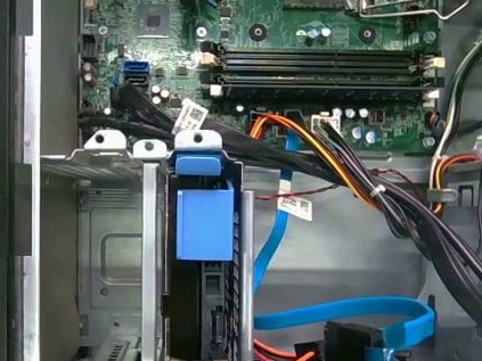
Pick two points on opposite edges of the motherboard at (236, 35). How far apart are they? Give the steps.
True size ≈ 24.5 cm
Opposite edges: (83, 30), (439, 43)
Apparent size = √((439 - 83)² + (43 - 30)²) = 356 px
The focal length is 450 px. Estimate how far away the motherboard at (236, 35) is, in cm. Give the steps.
Depth = focal length × true size / apparent size = 450 × 24.5 / 356 = 31.0 cm
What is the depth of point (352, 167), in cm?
25.6
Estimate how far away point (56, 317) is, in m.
0.254
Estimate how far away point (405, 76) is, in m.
0.301
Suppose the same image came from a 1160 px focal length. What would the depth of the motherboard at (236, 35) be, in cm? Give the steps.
Depth = focal length × true size / apparent size = 1160 × 24.5 / 356 = 79.8 cm
